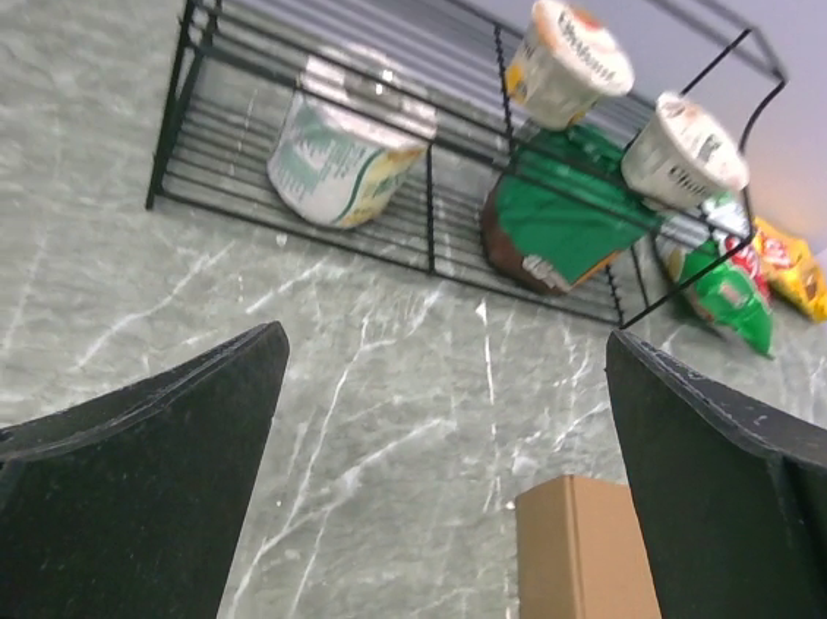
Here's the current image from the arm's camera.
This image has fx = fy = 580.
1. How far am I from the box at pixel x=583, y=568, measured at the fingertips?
Estimated at 10.4 inches.
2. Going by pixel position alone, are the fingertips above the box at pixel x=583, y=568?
Yes.
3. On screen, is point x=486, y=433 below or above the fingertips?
In the 2D image, point x=486, y=433 is below the fingertips.
